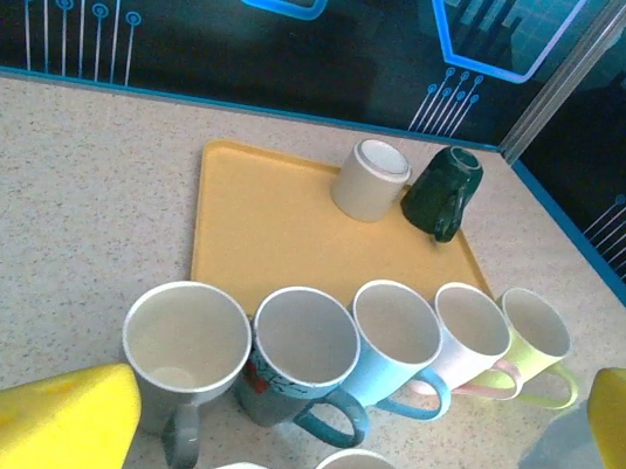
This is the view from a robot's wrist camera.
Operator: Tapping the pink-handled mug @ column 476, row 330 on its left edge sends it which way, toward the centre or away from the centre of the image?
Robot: away from the centre
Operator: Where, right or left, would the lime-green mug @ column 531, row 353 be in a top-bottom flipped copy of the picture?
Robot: right
